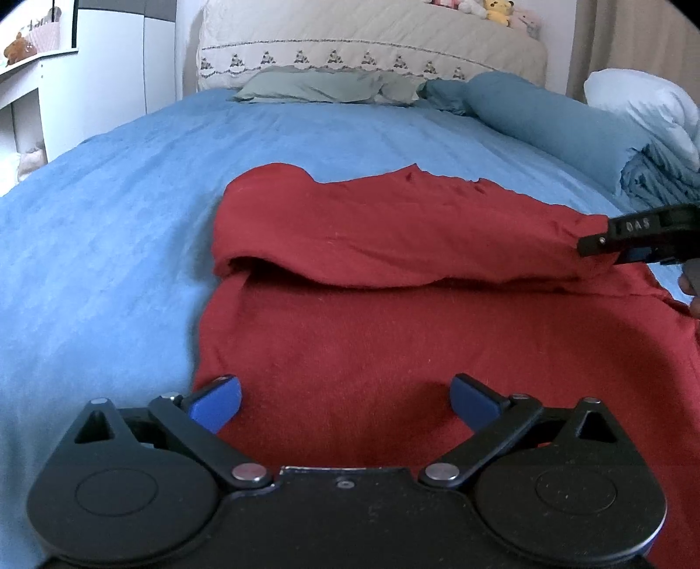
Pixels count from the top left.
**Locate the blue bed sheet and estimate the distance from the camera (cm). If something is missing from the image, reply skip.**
(109, 228), 23.7 cm

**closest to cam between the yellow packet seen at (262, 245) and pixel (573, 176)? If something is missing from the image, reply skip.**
skip

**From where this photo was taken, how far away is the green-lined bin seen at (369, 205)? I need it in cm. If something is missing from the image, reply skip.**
skip

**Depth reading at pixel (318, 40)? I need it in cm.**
117.2 cm

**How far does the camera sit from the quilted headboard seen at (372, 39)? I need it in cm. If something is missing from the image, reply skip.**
117.5 cm

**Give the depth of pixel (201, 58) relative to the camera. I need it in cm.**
115.4 cm

